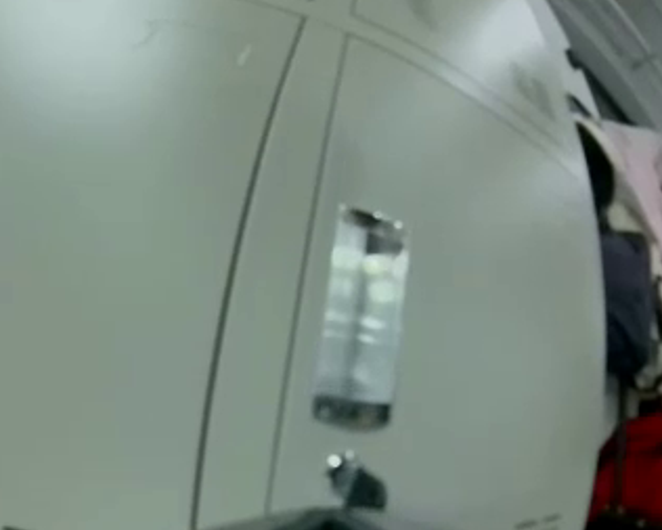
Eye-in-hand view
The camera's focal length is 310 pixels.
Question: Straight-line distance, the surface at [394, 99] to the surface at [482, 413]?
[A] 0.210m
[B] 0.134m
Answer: A

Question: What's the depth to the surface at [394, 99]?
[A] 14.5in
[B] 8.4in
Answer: B

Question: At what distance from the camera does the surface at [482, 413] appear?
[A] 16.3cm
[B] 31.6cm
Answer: A

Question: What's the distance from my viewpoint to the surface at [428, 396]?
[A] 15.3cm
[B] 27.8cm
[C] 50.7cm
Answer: A

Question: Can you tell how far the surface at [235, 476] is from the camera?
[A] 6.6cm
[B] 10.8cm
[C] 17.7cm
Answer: B

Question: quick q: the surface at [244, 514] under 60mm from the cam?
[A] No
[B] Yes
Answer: A

